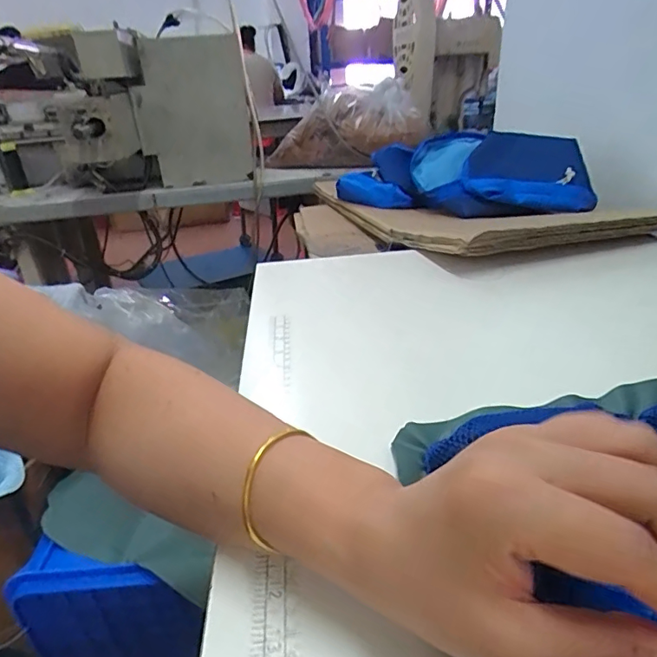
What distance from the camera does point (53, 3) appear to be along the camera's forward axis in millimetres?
1566

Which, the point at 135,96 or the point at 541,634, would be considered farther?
the point at 135,96

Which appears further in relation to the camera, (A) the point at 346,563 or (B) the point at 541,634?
(A) the point at 346,563

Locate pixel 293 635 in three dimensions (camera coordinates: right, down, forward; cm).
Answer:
(-1.6, 14.0, 22.7)

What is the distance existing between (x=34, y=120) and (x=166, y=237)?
54.4cm

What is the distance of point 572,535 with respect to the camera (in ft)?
0.49

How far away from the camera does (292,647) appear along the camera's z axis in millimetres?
222

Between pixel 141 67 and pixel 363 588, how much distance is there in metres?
1.19

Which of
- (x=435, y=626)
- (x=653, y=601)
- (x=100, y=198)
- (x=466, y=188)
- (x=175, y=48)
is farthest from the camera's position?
(x=100, y=198)

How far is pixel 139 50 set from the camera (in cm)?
108.0

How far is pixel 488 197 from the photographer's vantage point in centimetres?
81.6

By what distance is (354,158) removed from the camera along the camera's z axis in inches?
47.42

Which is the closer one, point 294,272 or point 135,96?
point 294,272

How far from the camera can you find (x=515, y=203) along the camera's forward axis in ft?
2.64

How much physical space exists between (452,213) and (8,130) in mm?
1366

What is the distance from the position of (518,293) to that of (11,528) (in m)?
0.72

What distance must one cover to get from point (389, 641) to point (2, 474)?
0.57 m

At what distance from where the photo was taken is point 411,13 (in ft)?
4.39

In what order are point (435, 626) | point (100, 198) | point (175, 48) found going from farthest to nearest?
point (100, 198)
point (175, 48)
point (435, 626)

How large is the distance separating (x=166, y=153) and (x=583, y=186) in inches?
34.73

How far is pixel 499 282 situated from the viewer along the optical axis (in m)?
0.61

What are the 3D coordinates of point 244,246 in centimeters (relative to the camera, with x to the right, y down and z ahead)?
(-44.1, -43.1, 261.5)

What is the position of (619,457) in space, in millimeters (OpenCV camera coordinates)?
(98, 43, 167)
